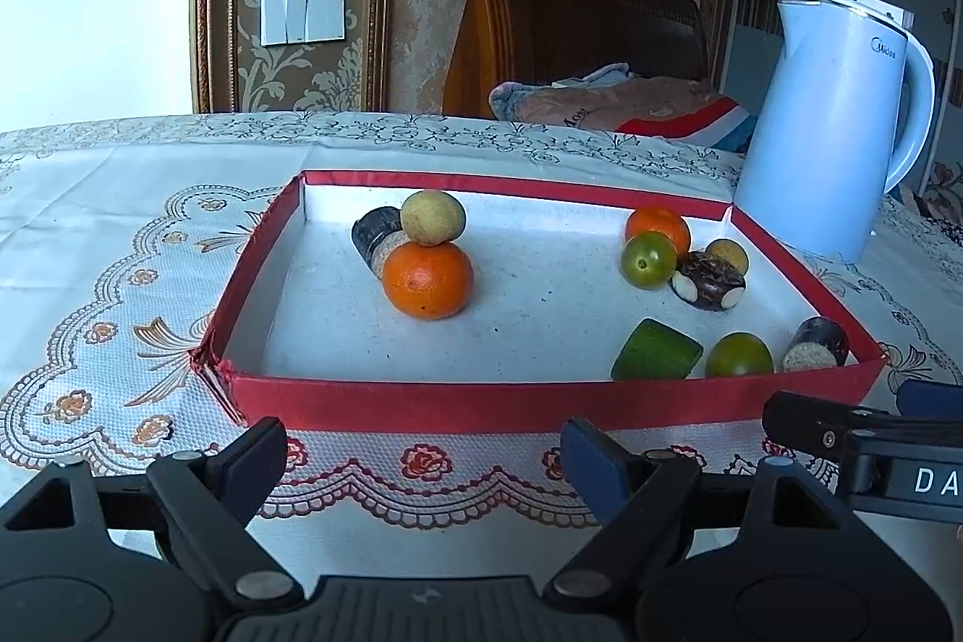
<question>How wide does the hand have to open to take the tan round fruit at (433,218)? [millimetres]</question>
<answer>30 mm.</answer>
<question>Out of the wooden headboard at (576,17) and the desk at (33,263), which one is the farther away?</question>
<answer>The wooden headboard.</answer>
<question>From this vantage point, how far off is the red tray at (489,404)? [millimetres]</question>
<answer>190 mm.</answer>
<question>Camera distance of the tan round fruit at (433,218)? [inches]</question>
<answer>9.7 in.</answer>
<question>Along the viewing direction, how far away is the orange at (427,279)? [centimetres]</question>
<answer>24.8 cm.</answer>
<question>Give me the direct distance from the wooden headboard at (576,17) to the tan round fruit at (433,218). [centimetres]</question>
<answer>142.2 cm.</answer>
